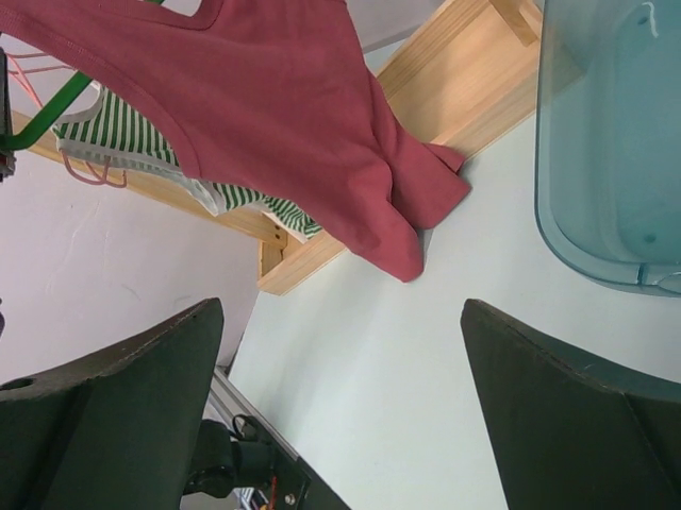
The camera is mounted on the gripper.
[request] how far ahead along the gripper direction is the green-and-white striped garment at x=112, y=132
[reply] about 0.307 m
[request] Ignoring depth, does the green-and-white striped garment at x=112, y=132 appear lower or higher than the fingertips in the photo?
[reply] higher
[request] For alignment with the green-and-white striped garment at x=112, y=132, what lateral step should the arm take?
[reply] 0.252 m to the left
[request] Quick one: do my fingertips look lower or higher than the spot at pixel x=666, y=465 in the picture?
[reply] higher
